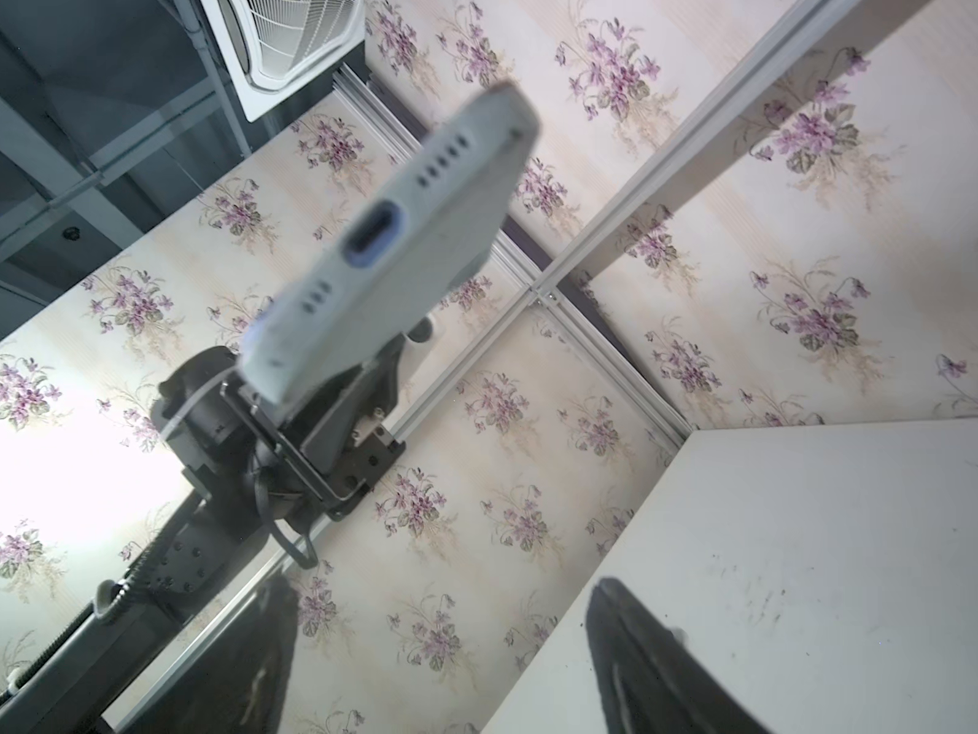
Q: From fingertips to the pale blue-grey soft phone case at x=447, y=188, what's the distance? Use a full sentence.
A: From the fingertips, the distance to the pale blue-grey soft phone case at x=447, y=188 comes to 8.2 cm.
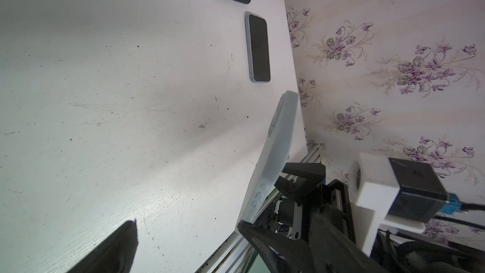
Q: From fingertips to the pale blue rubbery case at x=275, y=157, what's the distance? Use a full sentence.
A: From the fingertips, the distance to the pale blue rubbery case at x=275, y=157 comes to 5.2 cm.
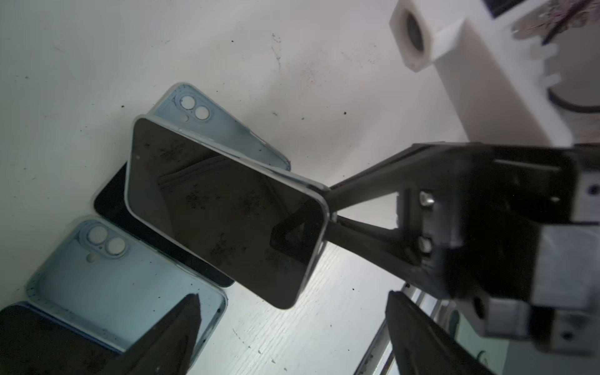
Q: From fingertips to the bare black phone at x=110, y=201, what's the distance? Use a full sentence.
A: From the fingertips, the distance to the bare black phone at x=110, y=201 comes to 20.0 cm.
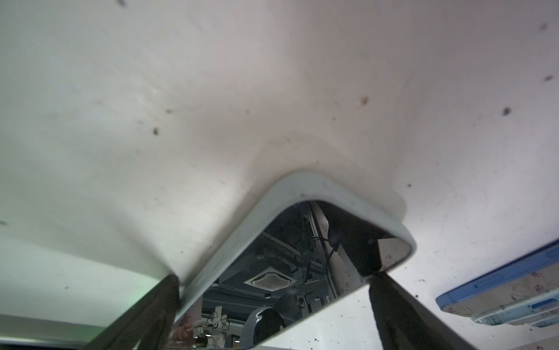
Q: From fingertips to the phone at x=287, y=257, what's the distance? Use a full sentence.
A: From the fingertips, the distance to the phone at x=287, y=257 comes to 2.5 cm.
